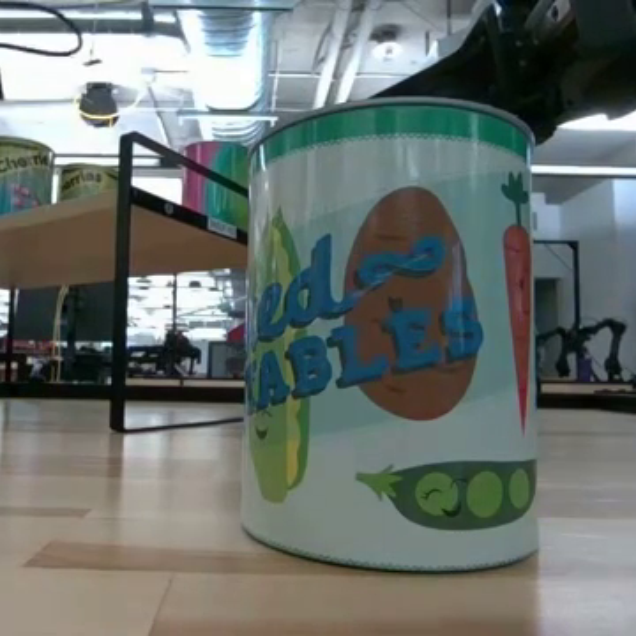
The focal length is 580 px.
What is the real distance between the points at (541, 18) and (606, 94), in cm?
6.3
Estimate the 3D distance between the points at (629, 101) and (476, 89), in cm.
7.8
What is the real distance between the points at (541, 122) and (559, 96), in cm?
2.6
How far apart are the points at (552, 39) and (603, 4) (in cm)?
4.5
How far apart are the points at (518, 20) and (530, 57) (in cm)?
7.5
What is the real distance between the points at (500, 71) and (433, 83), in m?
0.04
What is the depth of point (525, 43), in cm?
27.1
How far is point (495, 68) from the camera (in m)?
0.28
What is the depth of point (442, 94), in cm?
29.9
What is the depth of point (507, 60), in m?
0.27
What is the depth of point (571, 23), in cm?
22.0
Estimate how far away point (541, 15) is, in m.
0.27
